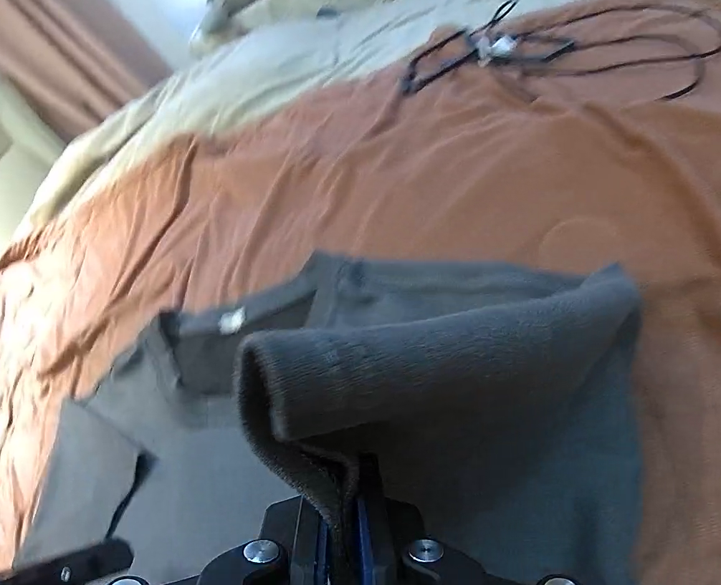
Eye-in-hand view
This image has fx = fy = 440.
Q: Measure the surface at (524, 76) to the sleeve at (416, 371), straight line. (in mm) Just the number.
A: 407
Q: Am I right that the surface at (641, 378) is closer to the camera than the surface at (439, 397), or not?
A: No.
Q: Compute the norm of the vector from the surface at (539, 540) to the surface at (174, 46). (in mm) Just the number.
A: 1438
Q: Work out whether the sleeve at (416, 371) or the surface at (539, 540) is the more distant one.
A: surface at (539, 540)
